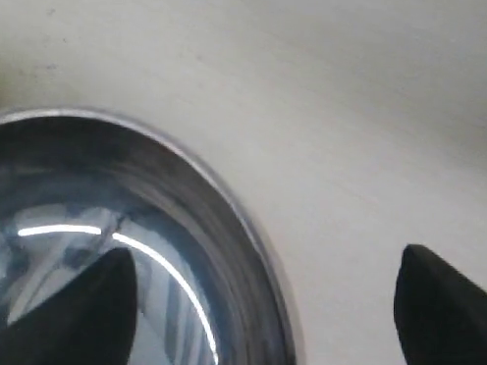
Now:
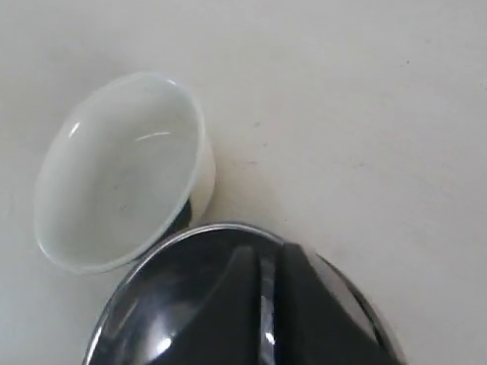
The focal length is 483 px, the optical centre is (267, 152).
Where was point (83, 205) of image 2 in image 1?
out of view
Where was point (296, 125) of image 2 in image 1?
[110, 3]
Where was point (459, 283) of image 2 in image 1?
[332, 189]
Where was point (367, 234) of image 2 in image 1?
[214, 140]
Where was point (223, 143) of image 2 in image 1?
[5, 35]
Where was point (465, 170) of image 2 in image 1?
[334, 47]
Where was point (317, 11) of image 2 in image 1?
out of view
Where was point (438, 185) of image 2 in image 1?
[301, 70]
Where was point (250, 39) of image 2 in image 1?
out of view
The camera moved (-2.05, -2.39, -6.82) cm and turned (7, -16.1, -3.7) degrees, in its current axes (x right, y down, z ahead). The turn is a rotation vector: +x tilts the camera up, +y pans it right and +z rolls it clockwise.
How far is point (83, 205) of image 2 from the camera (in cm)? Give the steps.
Match in image 1: out of view, so can't triangulate
Estimated depth ≈ 32.1 cm
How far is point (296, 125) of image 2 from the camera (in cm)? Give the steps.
Match in image 1: (110, 3)
Lens distortion: small
Without the rotation = (110, 3) rotated by (-7, 16.1, 3.7) degrees = (261, 66)
Shift in y = 66 − 125 = -59 px
Pixels from centre = 66 − 152 = -86 px
Depth = (focal length × move down − pixels from centre × move ahead) ÷ shift = (483 × (-2.39) − (-86) × (-6.82)) ÷ (-59) = (-1154.37 − 586.52) ÷ (-59) = -1740.89 ÷ (-59) = 29.5 cm
